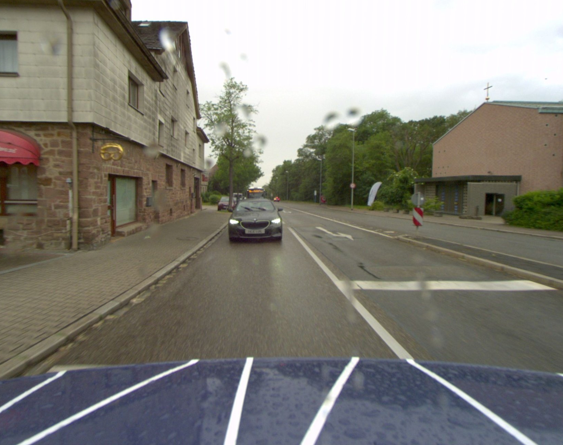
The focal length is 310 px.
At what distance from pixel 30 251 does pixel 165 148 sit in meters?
8.04

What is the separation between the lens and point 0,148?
6.51 m

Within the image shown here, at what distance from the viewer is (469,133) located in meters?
38.2

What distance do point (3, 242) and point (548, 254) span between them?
601 inches

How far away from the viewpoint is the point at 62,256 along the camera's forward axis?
7.27 meters

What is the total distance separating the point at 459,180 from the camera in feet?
113

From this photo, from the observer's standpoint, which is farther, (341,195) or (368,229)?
(341,195)

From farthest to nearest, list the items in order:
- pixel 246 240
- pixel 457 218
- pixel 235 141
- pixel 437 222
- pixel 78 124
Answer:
pixel 457 218, pixel 235 141, pixel 437 222, pixel 246 240, pixel 78 124

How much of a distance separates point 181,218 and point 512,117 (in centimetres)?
3313

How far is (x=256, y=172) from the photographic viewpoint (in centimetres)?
5426

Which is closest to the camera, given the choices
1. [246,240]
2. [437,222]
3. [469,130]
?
[246,240]

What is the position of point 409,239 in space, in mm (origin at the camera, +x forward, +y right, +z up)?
(11117, 4238, -553)

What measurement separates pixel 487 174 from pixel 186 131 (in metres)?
32.5

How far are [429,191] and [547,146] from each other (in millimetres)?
11772

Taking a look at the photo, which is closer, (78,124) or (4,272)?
(4,272)

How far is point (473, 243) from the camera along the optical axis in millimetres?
11885

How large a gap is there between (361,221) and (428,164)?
4556 cm

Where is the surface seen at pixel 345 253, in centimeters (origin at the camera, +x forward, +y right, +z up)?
(938, 179, -87)

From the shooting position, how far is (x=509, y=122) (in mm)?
32762

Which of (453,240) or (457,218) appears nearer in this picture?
(453,240)

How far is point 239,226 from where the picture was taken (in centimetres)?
1023

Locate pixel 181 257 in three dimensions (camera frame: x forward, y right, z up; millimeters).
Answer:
(8221, -2718, -929)

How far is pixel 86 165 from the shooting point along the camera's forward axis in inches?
289
